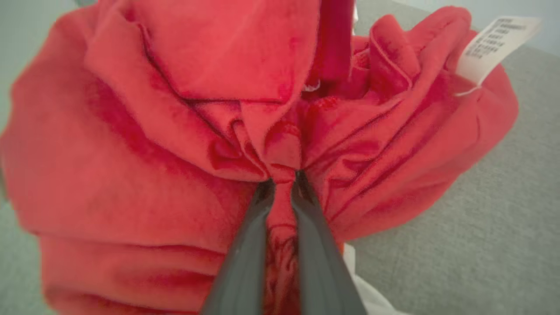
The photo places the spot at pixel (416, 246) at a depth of nine centimetres.
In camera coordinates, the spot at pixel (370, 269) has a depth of nine centimetres.
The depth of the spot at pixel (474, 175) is eleven centimetres.
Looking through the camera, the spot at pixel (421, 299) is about nine centimetres away.
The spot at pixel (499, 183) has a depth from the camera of eleven centimetres.
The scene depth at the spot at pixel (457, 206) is ten centimetres.
